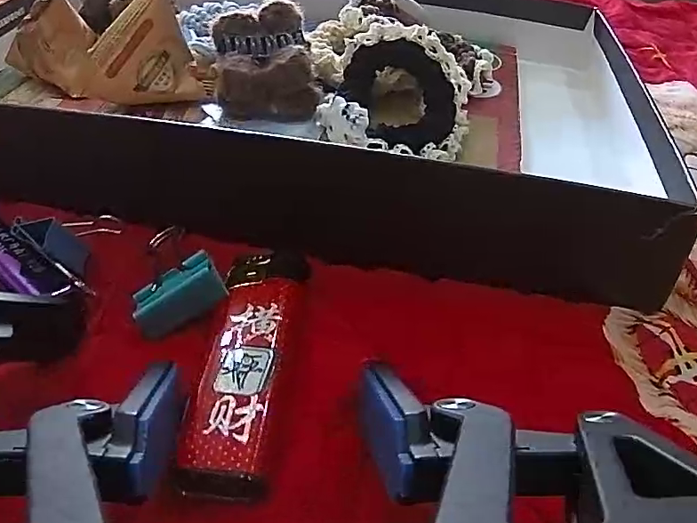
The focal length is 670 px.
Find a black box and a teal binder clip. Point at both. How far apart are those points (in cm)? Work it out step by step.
Black box: pixel (366, 205), depth ≈ 19.9 cm
Teal binder clip: pixel (179, 290), depth ≈ 18.5 cm
Difference in the image plane ≈ 6.0 cm
Depth difference = 19.9 − 18.5 = 1.4 cm
Distance = √(difference in the image plane² + depth difference²) = √(6.0² + 1.4²) = 6.2 cm
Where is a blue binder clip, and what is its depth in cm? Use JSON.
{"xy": [51, 240], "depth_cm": 20.6}
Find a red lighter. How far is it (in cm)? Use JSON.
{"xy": [241, 375], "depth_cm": 16.2}
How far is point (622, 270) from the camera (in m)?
0.184
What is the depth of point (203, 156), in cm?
20.7
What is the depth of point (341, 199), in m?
0.201
